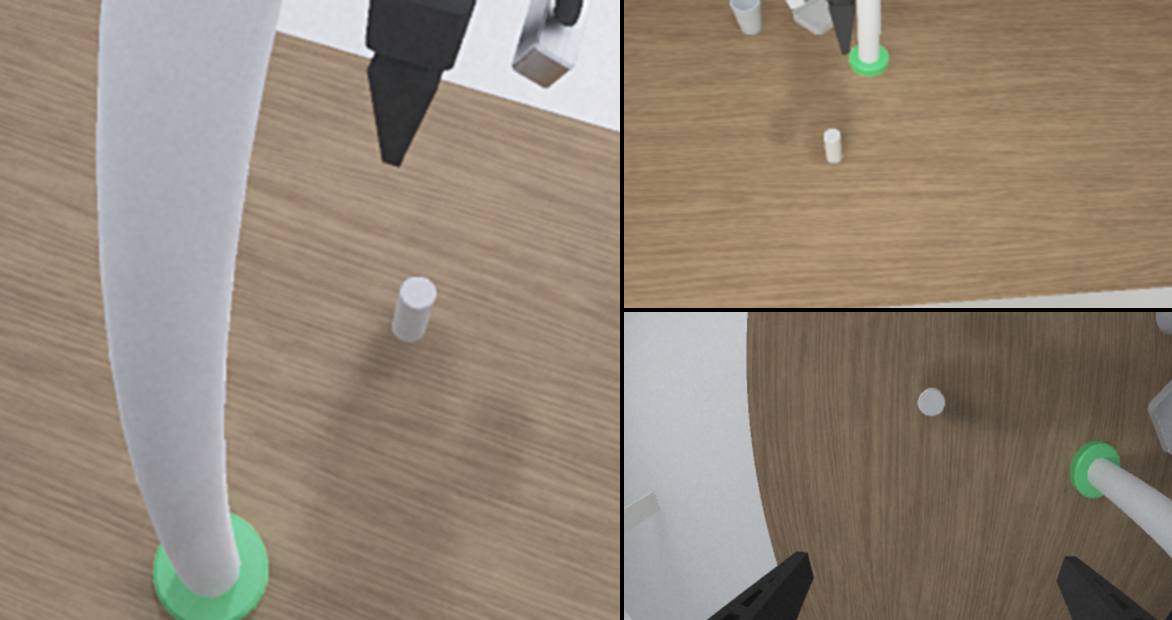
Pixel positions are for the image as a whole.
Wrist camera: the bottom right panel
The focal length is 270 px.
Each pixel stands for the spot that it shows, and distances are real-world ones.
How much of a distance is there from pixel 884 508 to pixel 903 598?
0.193 m

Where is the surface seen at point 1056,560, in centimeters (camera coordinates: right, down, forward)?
(28.4, 16.8, 41.3)

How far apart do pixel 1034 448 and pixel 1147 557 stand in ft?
1.295

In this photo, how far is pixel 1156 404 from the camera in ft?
0.946

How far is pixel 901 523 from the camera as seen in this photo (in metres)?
0.426

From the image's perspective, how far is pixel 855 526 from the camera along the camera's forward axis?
43.9 cm

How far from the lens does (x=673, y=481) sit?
127.8 cm

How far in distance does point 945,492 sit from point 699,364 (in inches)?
52.76

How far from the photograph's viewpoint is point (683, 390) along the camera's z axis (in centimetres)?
109.3

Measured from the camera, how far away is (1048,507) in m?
0.386

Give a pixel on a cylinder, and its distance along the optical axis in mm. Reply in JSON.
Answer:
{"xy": [931, 402], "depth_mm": 294}

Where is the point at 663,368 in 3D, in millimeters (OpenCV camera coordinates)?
(-1304, -558, 1069)

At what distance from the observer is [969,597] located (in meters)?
0.458

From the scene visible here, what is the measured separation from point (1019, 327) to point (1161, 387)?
27.6 centimetres

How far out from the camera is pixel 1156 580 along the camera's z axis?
399mm

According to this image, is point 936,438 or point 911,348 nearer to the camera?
point 911,348
